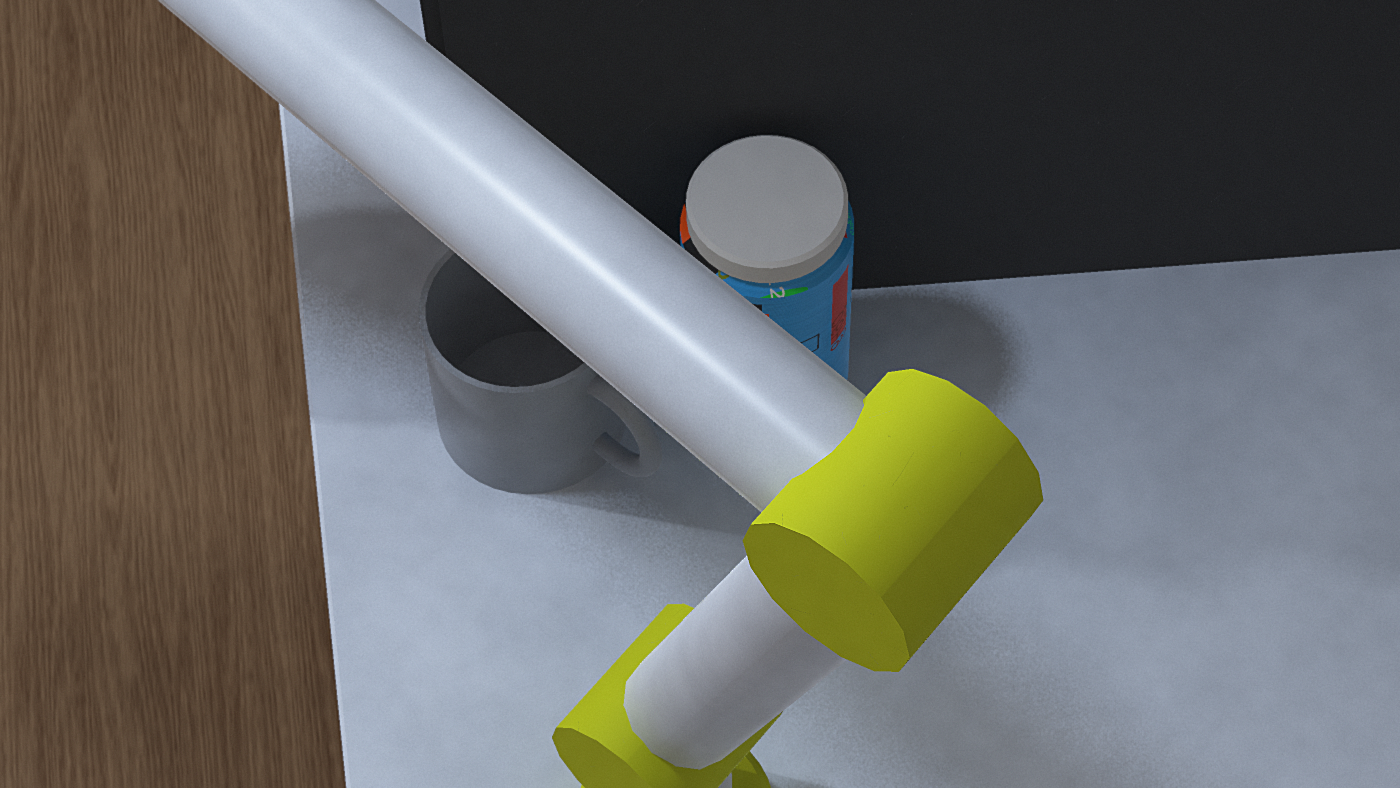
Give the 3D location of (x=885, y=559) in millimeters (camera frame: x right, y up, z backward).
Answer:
(53, -48, -877)

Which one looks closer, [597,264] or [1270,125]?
[597,264]

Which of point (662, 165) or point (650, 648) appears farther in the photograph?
point (662, 165)

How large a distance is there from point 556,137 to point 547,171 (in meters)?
0.329

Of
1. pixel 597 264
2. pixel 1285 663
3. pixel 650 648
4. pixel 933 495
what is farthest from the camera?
pixel 1285 663

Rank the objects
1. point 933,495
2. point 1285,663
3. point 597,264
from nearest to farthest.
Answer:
point 933,495
point 597,264
point 1285,663

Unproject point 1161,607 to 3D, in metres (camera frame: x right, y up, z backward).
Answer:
(0.201, -0.093, -1.328)

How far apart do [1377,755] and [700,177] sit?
37.6cm

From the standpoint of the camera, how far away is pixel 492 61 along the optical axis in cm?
125.0

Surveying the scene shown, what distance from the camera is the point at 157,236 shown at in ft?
7.702

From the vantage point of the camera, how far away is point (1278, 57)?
128.9 cm

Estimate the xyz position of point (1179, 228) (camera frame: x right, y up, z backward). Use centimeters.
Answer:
(21.9, 7.6, -139.4)

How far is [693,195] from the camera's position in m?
1.274

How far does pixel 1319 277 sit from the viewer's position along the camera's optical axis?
4.644ft

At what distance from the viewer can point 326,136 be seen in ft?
3.333

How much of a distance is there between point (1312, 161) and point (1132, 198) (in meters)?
0.081

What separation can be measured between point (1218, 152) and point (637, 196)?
25.7 cm

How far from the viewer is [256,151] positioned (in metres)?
2.388

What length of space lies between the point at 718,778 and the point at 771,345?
282 mm

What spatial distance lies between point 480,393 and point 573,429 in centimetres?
5.2

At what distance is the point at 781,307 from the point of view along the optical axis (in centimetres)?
127.8

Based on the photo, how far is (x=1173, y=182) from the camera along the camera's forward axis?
1362mm
